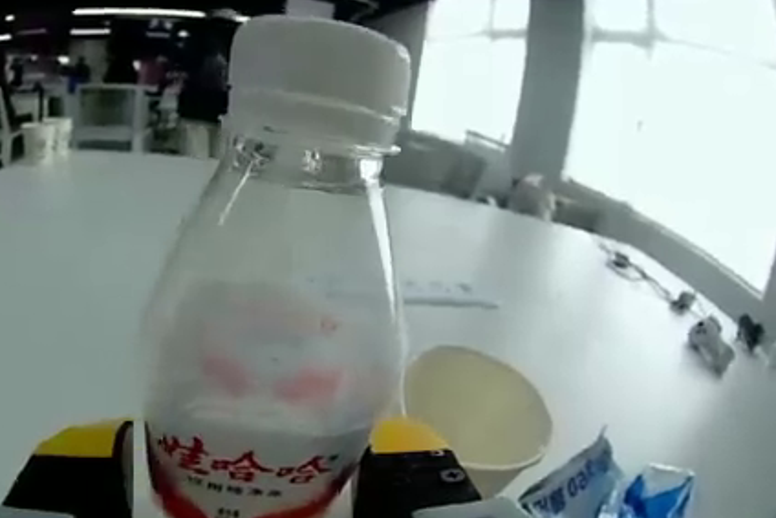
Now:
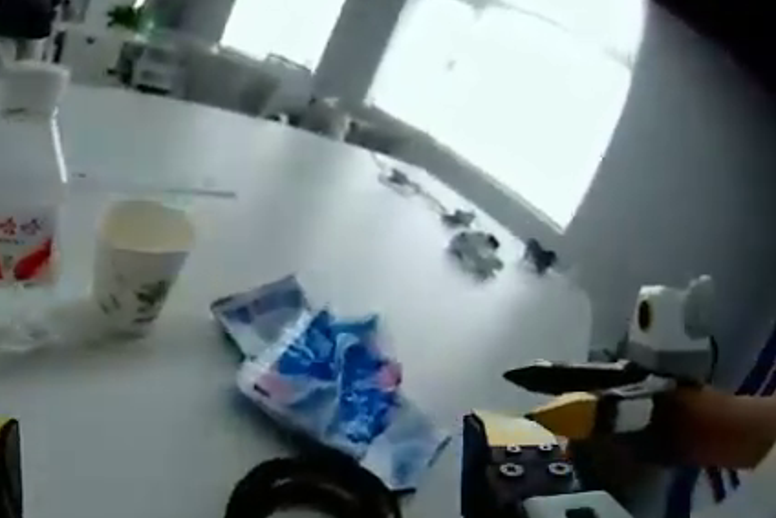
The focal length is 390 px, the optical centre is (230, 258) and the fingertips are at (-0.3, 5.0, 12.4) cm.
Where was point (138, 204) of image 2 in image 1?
[448, 353]
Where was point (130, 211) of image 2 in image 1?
[439, 367]
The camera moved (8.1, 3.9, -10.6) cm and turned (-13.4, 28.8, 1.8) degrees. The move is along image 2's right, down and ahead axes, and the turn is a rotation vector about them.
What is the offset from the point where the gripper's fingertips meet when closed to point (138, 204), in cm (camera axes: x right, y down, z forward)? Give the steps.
Match in image 1: (448, 353)
Lens distortion: too large to triangulate
Depth by eye ≈ 27.9 cm
Right of the camera ≈ -6.8 cm
Down from the camera ≈ -4.0 cm
From the fingertips = (right, down, depth) - fingertips = (-6.8, -4.0, 27.9) - (-0.3, 5.0, 12.4) = (-6.5, -9.0, 15.5) cm
Is that point where the fingertips would close? no
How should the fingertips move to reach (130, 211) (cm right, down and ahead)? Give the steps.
Match in image 1: (439, 367)
Lens distortion: too large to triangulate
Depth by eye ≈ 27.5 cm
Right of the camera ≈ -7.2 cm
Down from the camera ≈ -3.4 cm
From the fingertips = (right, down, depth) - fingertips = (-7.2, -3.4, 27.5) - (-0.3, 5.0, 12.4) = (-6.9, -8.4, 15.1) cm
Is that point where the fingertips would close? no
